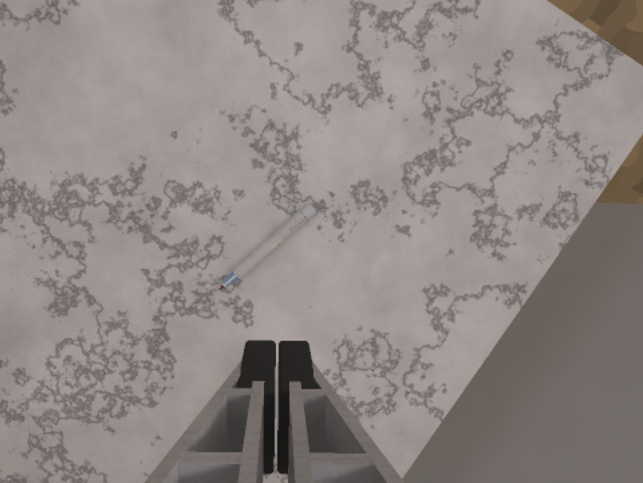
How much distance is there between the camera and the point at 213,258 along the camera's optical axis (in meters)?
0.37

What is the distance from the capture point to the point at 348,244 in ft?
1.26

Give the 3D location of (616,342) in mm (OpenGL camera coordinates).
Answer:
(418, -144, -600)

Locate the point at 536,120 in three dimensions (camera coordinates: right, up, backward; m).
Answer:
(0.201, 0.115, -0.388)

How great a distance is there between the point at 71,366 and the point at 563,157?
528mm

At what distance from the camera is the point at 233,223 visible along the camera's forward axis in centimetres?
36.7

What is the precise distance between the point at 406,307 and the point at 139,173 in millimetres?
293

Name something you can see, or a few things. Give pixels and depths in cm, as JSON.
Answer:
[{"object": "marker", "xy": [271, 244], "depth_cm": 36.1}]

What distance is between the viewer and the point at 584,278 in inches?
27.94

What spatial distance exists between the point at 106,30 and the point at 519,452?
780 mm

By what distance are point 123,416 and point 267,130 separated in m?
0.33

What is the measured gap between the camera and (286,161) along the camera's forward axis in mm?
365

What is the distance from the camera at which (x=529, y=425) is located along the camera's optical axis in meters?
0.64

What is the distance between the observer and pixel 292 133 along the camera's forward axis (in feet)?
1.19

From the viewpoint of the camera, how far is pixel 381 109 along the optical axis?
1.211 ft
